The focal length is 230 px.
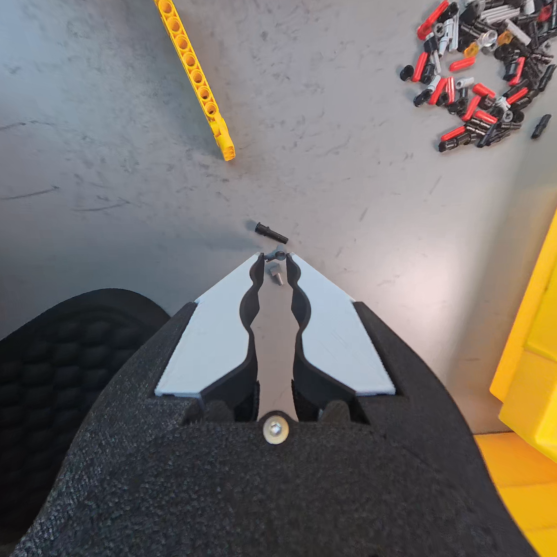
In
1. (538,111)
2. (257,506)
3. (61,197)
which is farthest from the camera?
(538,111)

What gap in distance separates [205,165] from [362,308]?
5.23 inches

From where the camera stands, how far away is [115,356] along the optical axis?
14.9cm

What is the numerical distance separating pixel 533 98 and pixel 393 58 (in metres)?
0.11

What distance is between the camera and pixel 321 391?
0.230 feet

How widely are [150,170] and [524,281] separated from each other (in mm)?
305

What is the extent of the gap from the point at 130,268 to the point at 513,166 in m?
0.29

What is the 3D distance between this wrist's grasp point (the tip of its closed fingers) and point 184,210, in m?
0.07

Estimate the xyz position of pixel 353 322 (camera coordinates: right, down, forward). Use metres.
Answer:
(0.027, 0.016, 0.085)

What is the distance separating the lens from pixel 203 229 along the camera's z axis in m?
0.16

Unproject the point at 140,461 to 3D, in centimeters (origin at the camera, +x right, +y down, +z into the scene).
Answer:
(-2.7, 3.6, 4.7)

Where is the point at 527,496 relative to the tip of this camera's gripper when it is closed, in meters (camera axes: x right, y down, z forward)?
(0.172, 0.165, 0.009)

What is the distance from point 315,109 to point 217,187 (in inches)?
3.29

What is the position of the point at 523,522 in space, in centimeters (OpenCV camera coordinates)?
(15.1, 15.1, 14.5)

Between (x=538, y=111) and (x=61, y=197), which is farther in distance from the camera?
(x=538, y=111)

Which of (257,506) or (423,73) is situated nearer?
(257,506)

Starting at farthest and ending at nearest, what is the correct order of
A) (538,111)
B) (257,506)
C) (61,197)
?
(538,111) > (61,197) > (257,506)

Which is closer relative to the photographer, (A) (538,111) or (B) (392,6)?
(B) (392,6)

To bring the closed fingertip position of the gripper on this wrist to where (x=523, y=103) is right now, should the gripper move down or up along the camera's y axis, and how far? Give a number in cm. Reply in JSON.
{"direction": "up", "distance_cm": 11.0}

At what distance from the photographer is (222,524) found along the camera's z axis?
0.04 m

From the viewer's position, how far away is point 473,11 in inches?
5.84

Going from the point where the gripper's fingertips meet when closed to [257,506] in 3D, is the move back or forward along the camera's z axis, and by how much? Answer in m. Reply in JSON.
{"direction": "back", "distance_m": 0.111}

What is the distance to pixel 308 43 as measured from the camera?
14.7 cm

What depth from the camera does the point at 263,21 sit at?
142mm

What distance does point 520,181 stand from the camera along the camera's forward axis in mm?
183

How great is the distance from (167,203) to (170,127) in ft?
0.15

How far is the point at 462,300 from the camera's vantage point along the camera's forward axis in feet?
0.64
